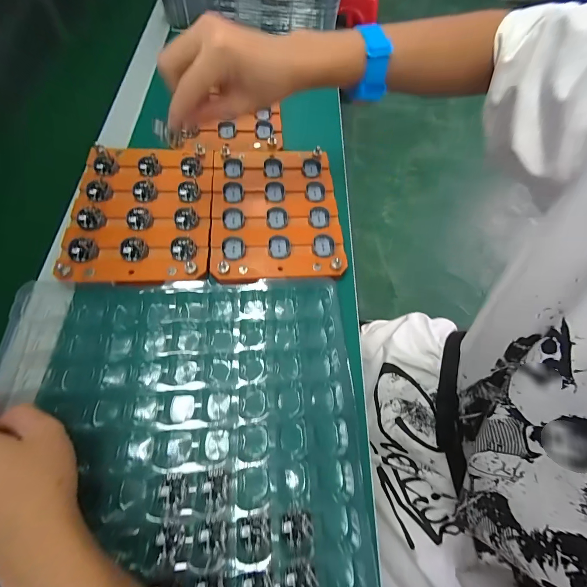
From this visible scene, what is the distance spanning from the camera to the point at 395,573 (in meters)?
0.327

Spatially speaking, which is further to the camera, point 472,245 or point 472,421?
point 472,245

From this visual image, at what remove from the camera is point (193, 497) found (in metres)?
0.223

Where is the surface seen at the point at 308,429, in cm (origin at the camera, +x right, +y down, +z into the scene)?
(1.3, 11.7, 25.2)

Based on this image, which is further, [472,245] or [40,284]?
[472,245]

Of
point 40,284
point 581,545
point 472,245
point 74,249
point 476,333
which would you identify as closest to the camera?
point 581,545

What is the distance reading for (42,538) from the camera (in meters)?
0.169

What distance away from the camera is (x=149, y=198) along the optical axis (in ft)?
1.112

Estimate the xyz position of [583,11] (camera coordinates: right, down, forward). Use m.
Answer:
(0.216, -0.209, 0.217)

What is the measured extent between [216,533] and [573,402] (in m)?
0.274

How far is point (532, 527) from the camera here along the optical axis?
18.1 centimetres

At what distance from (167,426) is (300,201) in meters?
0.276

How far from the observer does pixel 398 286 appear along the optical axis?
119.8 centimetres

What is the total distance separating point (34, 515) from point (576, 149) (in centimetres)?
44.8

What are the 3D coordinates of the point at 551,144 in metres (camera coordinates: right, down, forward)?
(0.208, -0.120, 0.236)

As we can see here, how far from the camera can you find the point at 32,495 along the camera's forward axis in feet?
0.584

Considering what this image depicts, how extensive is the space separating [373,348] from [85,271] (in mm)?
373

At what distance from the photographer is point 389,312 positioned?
1156 mm

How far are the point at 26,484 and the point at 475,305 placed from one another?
50.41 inches

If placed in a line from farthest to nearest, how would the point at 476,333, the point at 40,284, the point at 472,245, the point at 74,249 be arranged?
the point at 472,245 > the point at 476,333 > the point at 74,249 > the point at 40,284

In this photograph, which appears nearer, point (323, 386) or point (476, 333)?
point (323, 386)

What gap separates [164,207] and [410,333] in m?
0.359

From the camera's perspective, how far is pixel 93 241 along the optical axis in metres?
0.310
